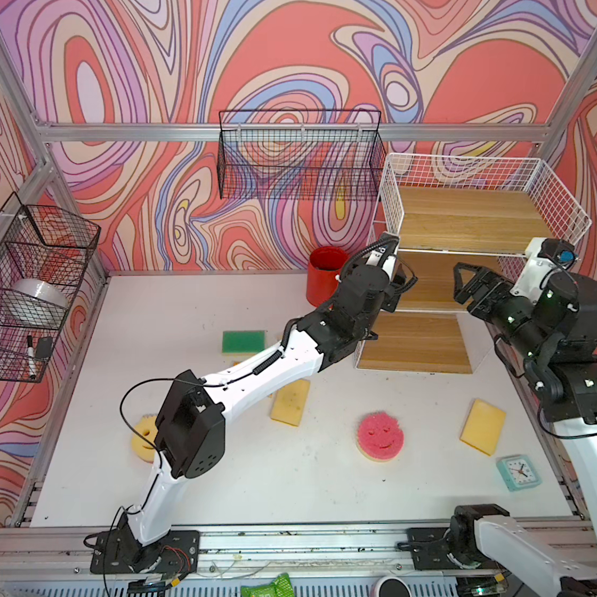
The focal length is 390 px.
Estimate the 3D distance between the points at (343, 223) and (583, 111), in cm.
58.9
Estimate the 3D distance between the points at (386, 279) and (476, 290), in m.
0.136
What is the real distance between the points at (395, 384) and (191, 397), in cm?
61.6
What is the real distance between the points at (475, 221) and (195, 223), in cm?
73.8
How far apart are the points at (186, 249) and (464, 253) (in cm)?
79.3
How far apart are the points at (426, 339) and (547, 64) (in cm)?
67.5
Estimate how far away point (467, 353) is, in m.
1.039
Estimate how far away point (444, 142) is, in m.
0.988
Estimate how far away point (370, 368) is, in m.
1.010
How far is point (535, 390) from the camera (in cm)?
47.0
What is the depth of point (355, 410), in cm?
93.9
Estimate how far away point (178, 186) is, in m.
1.057
